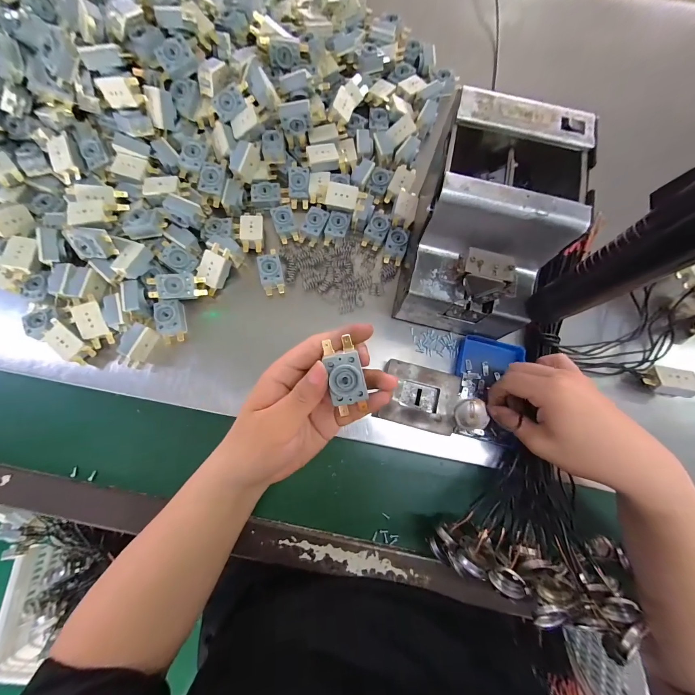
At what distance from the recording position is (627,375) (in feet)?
1.162

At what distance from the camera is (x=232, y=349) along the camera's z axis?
1.167 ft

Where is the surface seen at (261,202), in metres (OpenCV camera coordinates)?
(-0.110, -0.186, 0.382)

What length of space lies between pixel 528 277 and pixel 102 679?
18.21 inches

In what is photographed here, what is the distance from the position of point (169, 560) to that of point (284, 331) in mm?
242

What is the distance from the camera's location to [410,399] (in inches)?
12.67

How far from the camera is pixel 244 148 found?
0.356 m

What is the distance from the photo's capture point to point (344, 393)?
0.209m

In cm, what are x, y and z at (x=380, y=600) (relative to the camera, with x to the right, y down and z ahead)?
(3.1, 23.9, 27.9)

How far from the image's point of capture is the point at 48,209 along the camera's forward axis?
0.364 metres

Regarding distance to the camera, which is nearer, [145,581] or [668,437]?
[145,581]

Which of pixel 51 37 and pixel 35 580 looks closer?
pixel 51 37

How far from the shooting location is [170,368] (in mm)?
342

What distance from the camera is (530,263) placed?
0.957ft

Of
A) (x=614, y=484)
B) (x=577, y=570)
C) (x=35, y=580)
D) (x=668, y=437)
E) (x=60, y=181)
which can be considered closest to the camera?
(x=614, y=484)

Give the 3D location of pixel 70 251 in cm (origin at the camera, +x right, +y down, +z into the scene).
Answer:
(-32.5, -11.2, 34.7)

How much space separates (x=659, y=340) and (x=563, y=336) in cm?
10.7

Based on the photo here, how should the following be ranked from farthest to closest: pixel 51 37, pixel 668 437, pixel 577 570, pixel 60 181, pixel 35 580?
pixel 35 580
pixel 668 437
pixel 60 181
pixel 51 37
pixel 577 570

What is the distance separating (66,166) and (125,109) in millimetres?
98

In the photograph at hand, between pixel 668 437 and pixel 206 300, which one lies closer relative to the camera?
pixel 206 300

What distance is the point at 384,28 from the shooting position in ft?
1.465

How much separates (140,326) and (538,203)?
0.398 m

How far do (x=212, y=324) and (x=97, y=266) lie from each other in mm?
141
